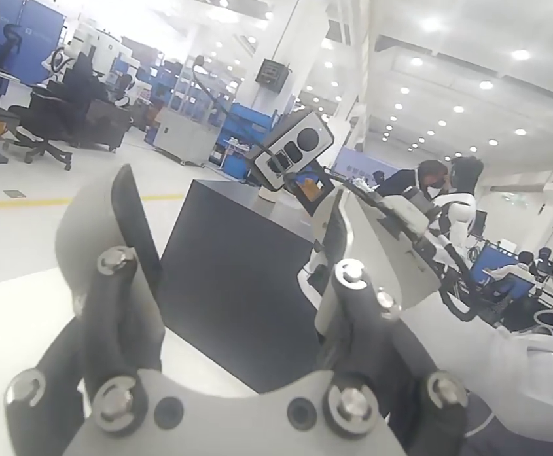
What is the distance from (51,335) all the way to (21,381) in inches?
21.95

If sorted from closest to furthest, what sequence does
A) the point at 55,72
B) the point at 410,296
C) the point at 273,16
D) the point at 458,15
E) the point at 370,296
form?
the point at 370,296, the point at 410,296, the point at 55,72, the point at 458,15, the point at 273,16

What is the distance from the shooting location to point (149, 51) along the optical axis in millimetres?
5781

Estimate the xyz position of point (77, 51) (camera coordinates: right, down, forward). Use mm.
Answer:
(-2420, -2149, 3331)

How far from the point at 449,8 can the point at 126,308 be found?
6.903 metres

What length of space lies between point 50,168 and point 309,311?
3037 millimetres

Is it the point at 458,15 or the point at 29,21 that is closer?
the point at 29,21

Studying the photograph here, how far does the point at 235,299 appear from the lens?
88.2 cm

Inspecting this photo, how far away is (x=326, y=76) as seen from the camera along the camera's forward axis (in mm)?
6975

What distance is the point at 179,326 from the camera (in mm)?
940

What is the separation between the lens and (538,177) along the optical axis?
21.773 ft

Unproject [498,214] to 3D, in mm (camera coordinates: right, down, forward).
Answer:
(4795, -290, 7176)

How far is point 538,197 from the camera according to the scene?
21.659 ft

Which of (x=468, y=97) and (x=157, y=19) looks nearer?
(x=157, y=19)

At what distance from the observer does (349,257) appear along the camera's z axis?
10.6 cm

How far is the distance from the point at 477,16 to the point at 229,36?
14.900 feet

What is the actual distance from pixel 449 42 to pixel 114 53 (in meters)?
5.893

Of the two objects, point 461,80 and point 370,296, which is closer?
point 370,296

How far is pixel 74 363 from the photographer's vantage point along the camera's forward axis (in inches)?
2.59

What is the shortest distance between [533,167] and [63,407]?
871.9 centimetres

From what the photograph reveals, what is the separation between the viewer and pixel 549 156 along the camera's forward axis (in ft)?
21.534

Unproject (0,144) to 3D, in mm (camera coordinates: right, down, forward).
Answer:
(-2366, -698, 2326)

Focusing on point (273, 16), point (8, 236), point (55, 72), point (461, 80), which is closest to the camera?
point (8, 236)
